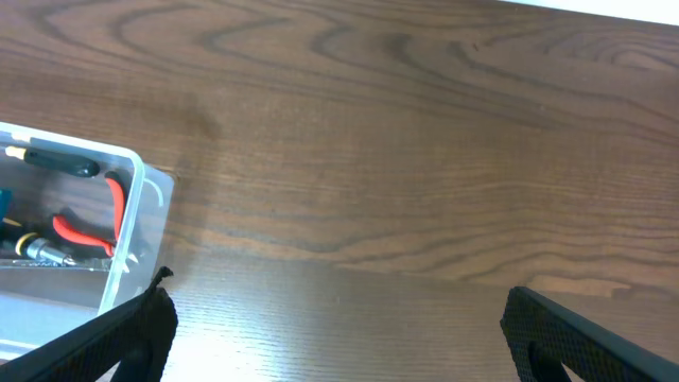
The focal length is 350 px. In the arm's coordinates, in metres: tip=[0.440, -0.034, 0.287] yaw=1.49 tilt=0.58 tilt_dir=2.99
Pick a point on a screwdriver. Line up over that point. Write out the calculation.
Screwdriver: pixel (69, 163)
Where the gripper would land: (324, 259)
Offset right in the image ≈ -0.275 m
Offset up in the image ≈ 0.101 m
Image right, in the arm's axes = (cos(yaw), sin(yaw)) = (cos(1.49), sin(1.49)) = (0.081, 0.997)
Image up, in the arm's axes = (-sin(yaw), cos(yaw)) = (-0.997, 0.081)
Move = offset right × image right + offset up × image up = -0.275 × (0.081, 0.997) + 0.101 × (-0.997, 0.081) = (-0.123, -0.266) m
Goal = tip + move = (0.440, -0.034) + (-0.123, -0.266) = (0.317, -0.300) m
Distance to move = √((-0.123)² + (-0.266)²) = 0.293 m
Lined up to begin with (within 0.02 m)? 0.293 ≥ 0.02, so no
